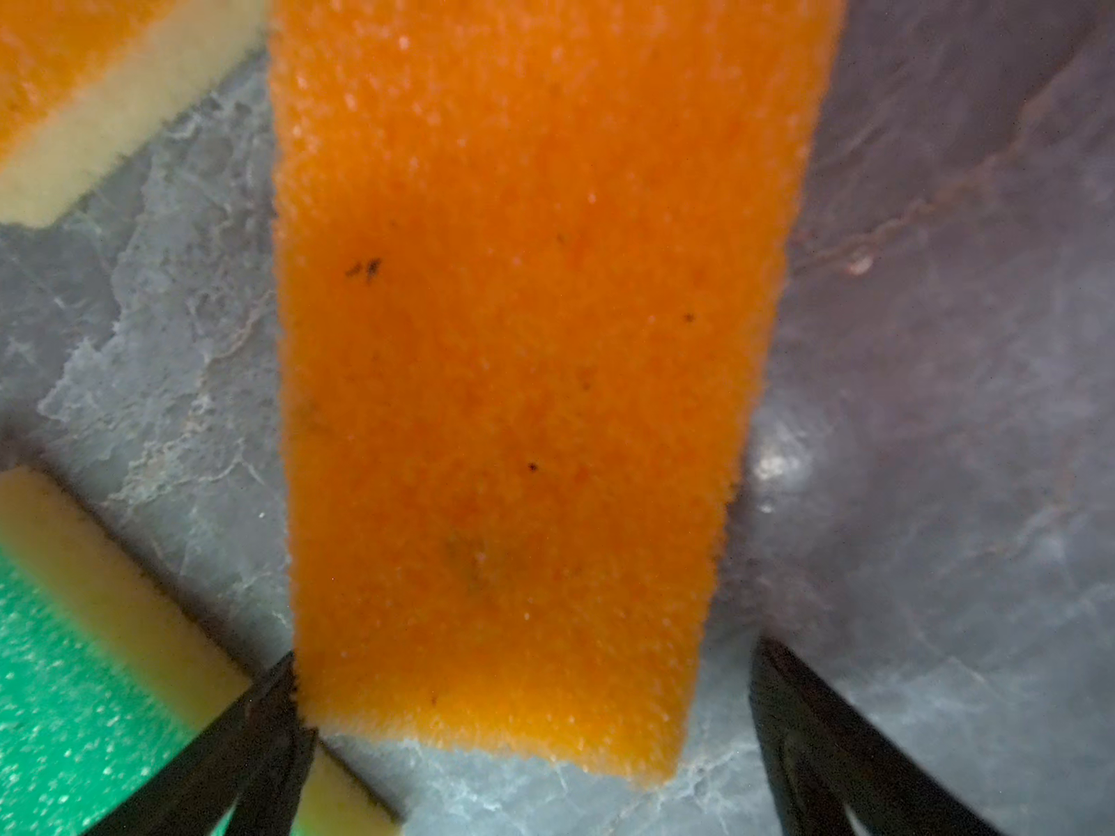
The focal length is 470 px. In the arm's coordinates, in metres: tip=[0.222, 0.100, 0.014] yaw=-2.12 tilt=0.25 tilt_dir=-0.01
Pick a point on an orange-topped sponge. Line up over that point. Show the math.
Orange-topped sponge: pixel (16, 91)
Spot straight below the gripper: (528, 651)
Gap right in the picture ≈ -0.068 m
Gap up in the picture ≈ 0.096 m
Picture right, in the arm's axes = (cos(yaw), sin(yaw)) = (cos(-2.12), sin(-2.12)) = (-0.522, -0.853)
Picture up, in the arm's axes = (-sin(yaw), cos(yaw)) = (0.853, -0.522)
Move = gap right × picture right + gap up × picture up = -0.068 × (-0.522, -0.853) + 0.096 × (0.853, -0.522) = (0.117, 0.008) m
New position = tip + move = (0.222, 0.100) + (0.117, 0.008) = (0.339, 0.108) m
Length of the move = √(0.117² + 0.008²) = 0.117 m
Already lined up (within 0.02 m)? 0.117 ≥ 0.02, so no
